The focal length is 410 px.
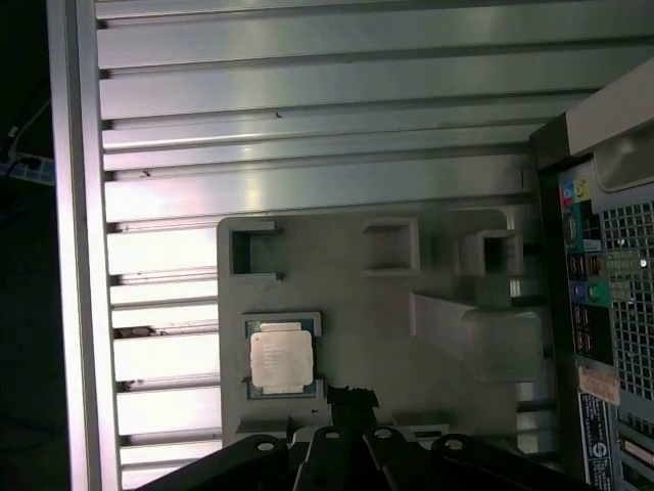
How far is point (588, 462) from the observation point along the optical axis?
0.287 meters

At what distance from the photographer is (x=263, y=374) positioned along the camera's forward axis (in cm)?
28.2

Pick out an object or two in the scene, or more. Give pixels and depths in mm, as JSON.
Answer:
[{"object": "grey fixture", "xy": [368, 349], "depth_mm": 299}, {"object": "cpu", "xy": [281, 360], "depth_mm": 282}]

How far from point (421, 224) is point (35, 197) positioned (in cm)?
120.1

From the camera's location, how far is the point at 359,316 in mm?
299

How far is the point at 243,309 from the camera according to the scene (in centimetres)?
29.7

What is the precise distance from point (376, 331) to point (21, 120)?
129.7 centimetres

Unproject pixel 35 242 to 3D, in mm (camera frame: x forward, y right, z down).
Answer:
(1114, -807, -24)

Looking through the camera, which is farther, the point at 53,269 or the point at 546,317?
the point at 53,269

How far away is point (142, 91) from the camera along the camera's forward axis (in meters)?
0.310

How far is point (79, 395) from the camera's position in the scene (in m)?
0.298

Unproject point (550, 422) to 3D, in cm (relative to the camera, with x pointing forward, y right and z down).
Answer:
(30.5, 17.1, 13.1)

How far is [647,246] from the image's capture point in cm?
22.1

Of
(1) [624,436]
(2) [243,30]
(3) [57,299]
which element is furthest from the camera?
(3) [57,299]

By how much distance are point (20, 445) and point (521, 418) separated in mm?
1340

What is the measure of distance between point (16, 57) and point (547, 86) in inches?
55.52

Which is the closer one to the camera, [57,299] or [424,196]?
[424,196]

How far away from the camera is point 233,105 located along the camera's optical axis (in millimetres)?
311
